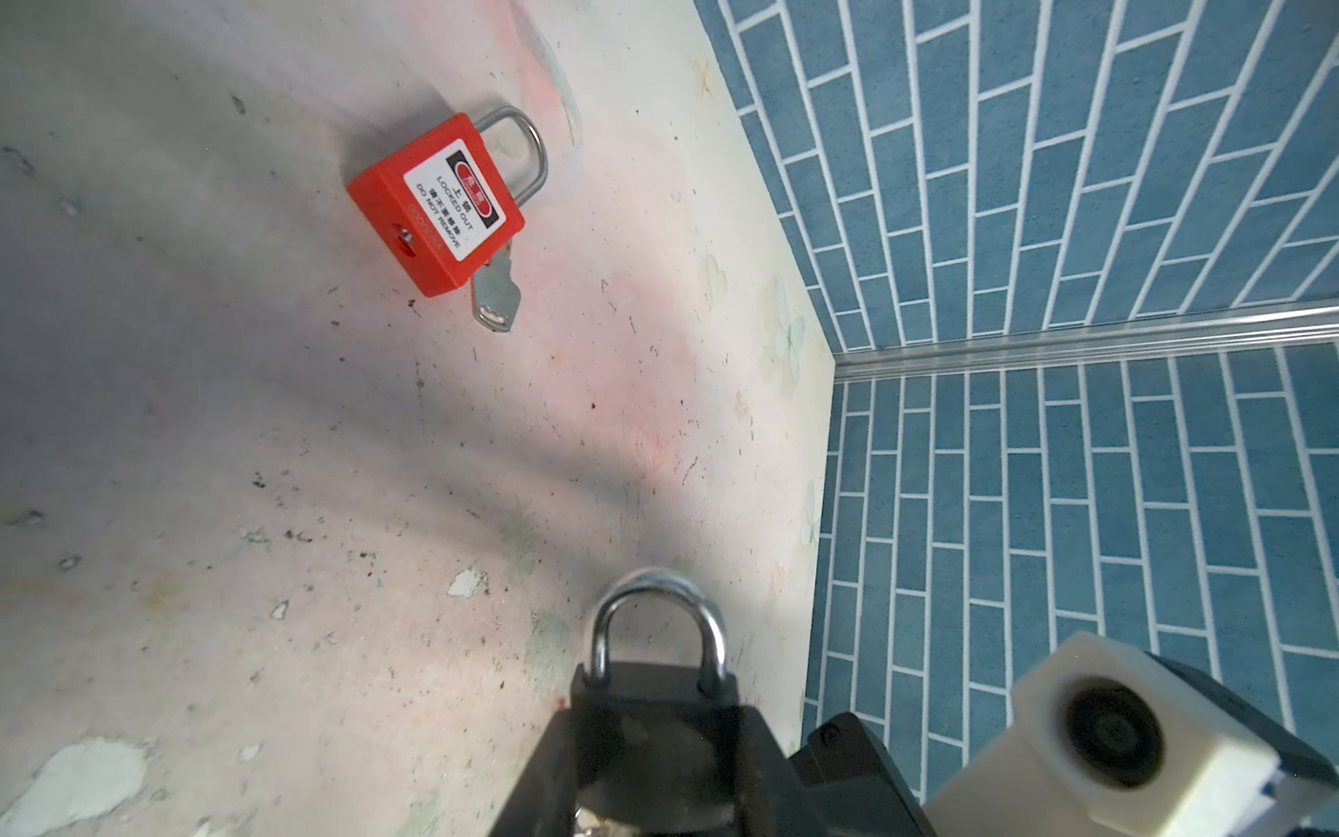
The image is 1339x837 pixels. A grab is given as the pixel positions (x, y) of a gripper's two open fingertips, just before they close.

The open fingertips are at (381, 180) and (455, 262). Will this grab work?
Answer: No

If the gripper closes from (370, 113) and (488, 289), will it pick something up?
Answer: Yes

